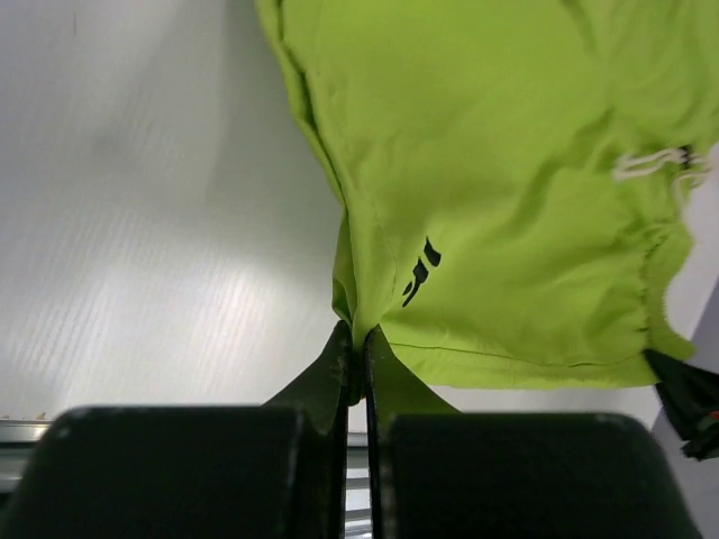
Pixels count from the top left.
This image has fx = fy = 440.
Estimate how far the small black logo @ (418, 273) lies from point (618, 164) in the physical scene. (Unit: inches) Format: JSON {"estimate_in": 9.2}
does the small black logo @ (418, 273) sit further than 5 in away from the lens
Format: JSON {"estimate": true}
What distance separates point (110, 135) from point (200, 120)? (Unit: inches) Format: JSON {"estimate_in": 1.5}
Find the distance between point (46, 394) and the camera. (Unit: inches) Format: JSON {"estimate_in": 8.0}
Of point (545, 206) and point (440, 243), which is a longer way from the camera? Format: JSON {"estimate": "point (545, 206)"}
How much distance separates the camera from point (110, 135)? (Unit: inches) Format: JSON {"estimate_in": 7.4}
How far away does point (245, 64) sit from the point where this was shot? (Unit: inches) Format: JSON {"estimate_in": 8.2}
